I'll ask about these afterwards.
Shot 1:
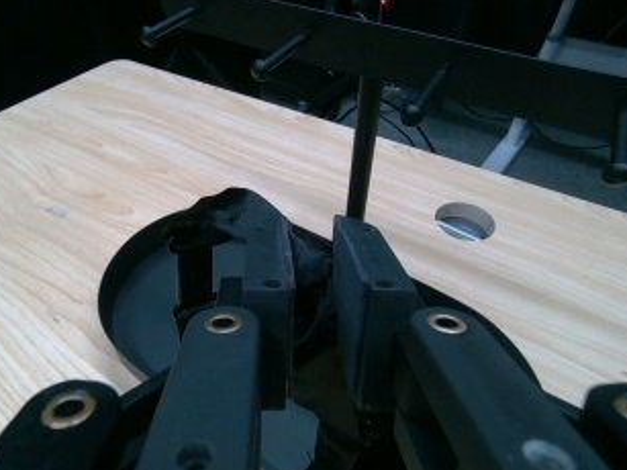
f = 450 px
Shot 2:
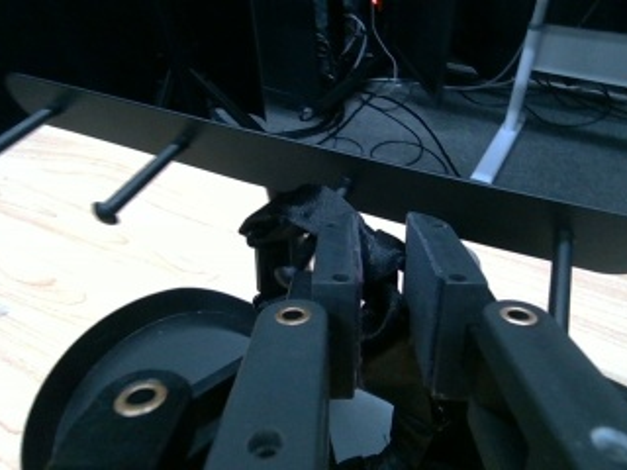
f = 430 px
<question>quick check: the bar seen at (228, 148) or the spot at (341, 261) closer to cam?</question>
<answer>the spot at (341, 261)</answer>
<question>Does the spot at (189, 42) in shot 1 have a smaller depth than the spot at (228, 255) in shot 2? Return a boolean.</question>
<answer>false</answer>
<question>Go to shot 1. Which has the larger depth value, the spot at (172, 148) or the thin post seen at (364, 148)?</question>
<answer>the spot at (172, 148)</answer>
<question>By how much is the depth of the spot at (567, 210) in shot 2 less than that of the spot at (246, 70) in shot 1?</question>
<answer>148.5 cm</answer>
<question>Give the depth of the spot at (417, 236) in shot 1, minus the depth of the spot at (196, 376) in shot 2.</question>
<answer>8.8 cm</answer>
